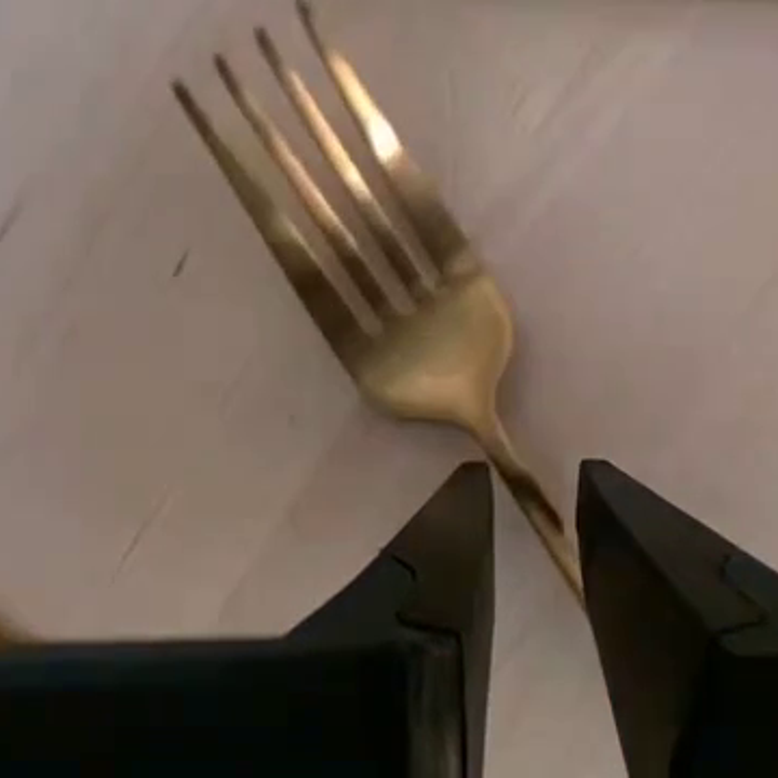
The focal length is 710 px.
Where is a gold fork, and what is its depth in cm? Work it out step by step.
Position in the image: (424, 353)
Edges: (343, 361), (483, 271)
Span in the image = √((483 - 343)² + (361 - 271)²) = 166 px
True span ≈ 2.6 cm
Depth = focal length · true span / span in the image = 710 · 2.6 / 166 = 11.1 cm
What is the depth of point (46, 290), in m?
0.106
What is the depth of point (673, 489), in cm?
12.3
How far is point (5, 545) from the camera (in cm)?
11.2
